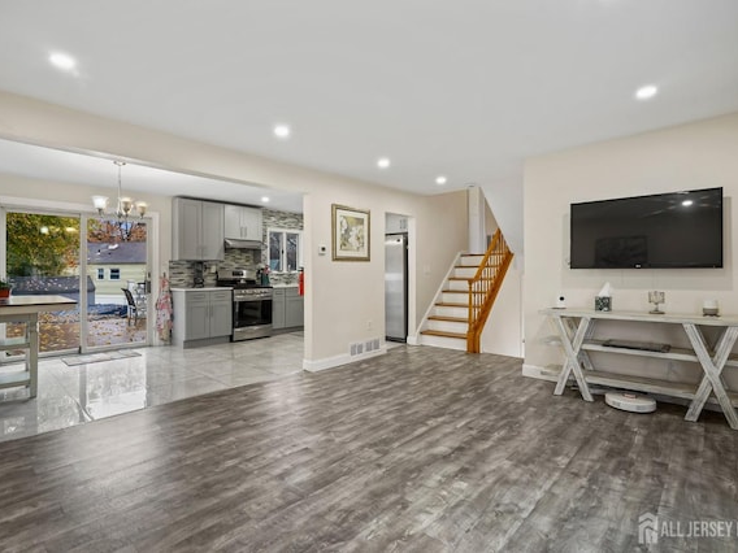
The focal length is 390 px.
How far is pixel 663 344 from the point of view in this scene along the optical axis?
359 cm

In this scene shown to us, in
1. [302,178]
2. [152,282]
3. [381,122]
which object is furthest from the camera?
[152,282]

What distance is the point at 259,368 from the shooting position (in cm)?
500

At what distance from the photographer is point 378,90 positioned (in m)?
2.83

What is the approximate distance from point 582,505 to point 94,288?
21.9ft

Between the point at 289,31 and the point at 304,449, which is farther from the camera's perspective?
the point at 304,449

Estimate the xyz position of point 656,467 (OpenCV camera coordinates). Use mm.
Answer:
(1775, 1183, 2466)

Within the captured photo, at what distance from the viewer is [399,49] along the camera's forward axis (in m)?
2.33

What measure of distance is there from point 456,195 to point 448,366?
383 centimetres

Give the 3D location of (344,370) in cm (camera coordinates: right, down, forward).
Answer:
(-30, 118, 490)

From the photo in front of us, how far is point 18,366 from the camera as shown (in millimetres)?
4929

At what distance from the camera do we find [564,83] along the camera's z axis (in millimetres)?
2773

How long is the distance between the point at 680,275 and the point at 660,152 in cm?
115

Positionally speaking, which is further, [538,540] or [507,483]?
[507,483]

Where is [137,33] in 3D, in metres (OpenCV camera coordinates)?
(-1.27, -1.33, 2.12)

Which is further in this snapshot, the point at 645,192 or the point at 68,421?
the point at 645,192

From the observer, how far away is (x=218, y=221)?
6.92m

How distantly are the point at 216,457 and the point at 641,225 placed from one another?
407 cm

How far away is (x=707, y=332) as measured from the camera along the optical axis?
3508mm

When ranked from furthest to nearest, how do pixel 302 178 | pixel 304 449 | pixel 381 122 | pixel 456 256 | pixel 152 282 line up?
pixel 456 256 > pixel 152 282 > pixel 302 178 > pixel 381 122 > pixel 304 449

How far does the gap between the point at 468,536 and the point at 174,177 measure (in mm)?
5195

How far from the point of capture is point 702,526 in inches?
75.1

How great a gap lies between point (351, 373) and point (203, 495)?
107 inches
